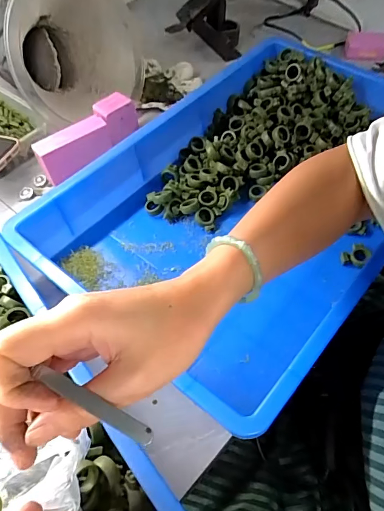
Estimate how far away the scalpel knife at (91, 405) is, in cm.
20.0
